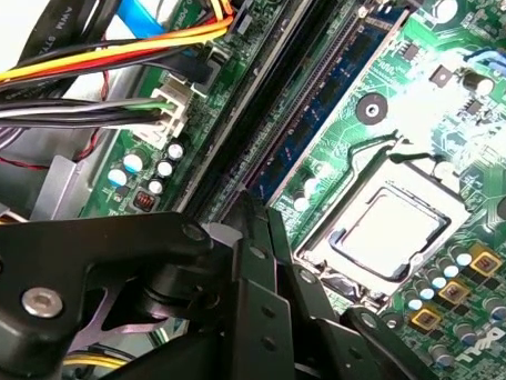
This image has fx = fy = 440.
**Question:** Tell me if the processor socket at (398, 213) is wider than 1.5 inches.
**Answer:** yes

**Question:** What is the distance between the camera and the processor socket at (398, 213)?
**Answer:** 18.4 centimeters

